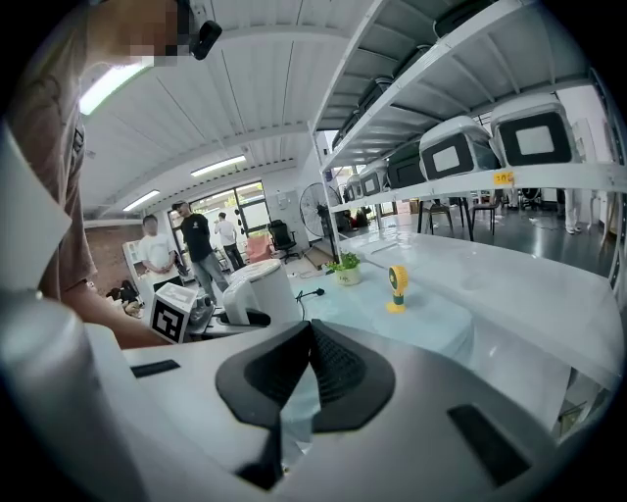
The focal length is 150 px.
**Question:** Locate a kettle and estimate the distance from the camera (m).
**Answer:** 261,290, 0.3 m

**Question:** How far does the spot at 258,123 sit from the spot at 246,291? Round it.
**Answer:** 3.1 m.

